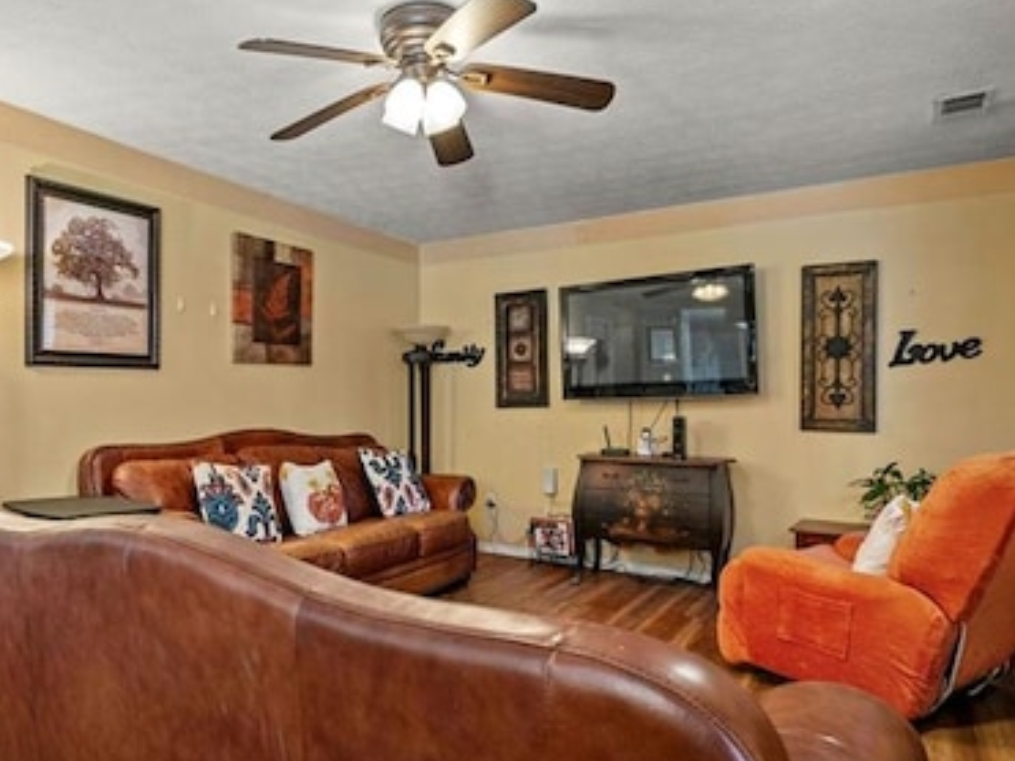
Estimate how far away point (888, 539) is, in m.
2.687
